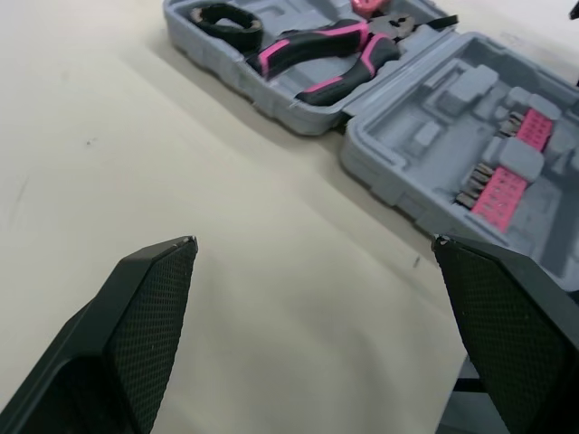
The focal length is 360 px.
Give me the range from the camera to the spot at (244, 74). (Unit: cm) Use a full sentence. Looking through the camera, the spot at (244, 74) is about 17.9 centimetres away.
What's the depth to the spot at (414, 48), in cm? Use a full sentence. The depth of the spot at (414, 48) is 24.3 centimetres.
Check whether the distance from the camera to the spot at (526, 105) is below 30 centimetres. Yep.
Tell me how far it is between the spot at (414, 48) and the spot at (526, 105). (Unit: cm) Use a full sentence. As the crow flies, the spot at (414, 48) to the spot at (526, 105) is 8.2 centimetres.
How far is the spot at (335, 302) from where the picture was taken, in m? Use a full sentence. The spot at (335, 302) sits 0.135 metres from the camera.
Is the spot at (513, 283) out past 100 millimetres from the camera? Nope.
